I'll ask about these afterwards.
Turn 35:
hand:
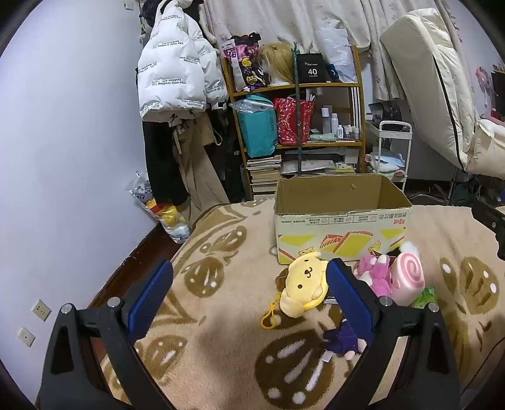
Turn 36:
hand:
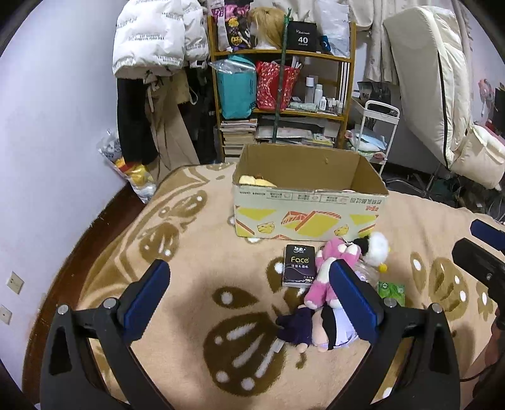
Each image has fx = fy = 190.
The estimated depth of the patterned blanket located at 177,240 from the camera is 34 cm.
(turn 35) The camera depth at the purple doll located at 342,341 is 18 cm.
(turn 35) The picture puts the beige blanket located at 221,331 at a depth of 25 cm.
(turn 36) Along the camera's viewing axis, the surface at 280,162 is 38 cm out.
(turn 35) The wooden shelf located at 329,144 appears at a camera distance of 94 cm.
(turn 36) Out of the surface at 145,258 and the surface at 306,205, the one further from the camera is the surface at 145,258.
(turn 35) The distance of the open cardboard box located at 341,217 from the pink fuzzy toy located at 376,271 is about 10 cm.
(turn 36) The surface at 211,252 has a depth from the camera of 31 cm.
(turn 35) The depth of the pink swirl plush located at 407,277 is 19 cm.
